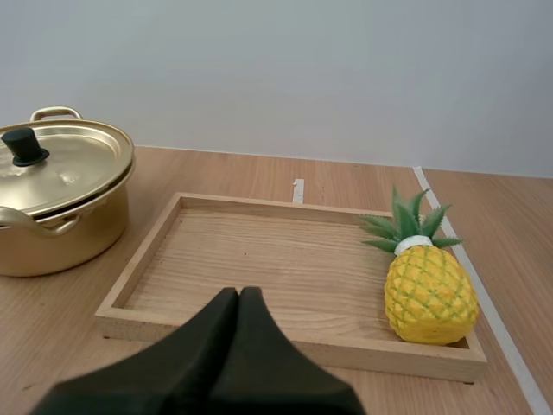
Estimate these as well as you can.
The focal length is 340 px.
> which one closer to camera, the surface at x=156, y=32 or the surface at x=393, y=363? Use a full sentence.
Between the surface at x=156, y=32 and the surface at x=393, y=363, the one more in the foreground is the surface at x=393, y=363.
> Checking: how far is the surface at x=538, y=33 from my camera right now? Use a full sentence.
The picture puts the surface at x=538, y=33 at a depth of 368 millimeters.
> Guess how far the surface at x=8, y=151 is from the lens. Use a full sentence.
The surface at x=8, y=151 lies at roughly 298 millimeters from the camera.
